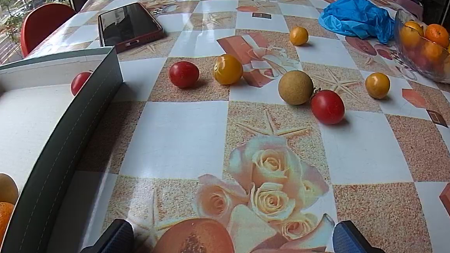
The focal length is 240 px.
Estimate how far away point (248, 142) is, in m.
0.147
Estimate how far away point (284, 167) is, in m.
0.136
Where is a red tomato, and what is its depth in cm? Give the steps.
Location: (183, 73)
Opposite edges: (168, 74), (199, 74)
Size in the image = 199 − 168 = 31 px
Real size ≈ 2.3 cm
Distance = focal length × real size ÷ size in the image = 240 × 2.3 ÷ 31 = 17.8 cm
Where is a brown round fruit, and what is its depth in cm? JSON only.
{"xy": [294, 86], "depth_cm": 15.3}
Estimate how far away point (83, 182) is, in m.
0.126
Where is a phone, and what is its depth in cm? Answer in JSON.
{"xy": [129, 25], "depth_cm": 25.0}
